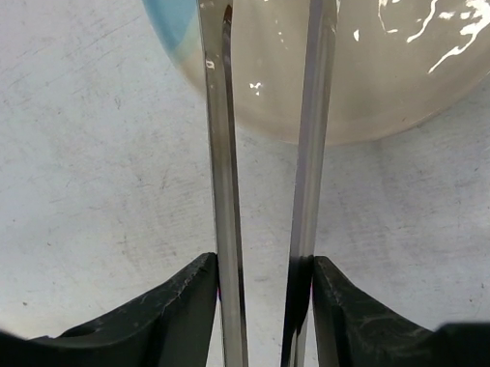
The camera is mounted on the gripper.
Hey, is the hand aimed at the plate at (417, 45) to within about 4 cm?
no

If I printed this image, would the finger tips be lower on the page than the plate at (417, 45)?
Yes.

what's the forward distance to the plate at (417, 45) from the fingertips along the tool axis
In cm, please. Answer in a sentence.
For the fingertips to be even with the plate at (417, 45), the arm must advance 8.4 cm.

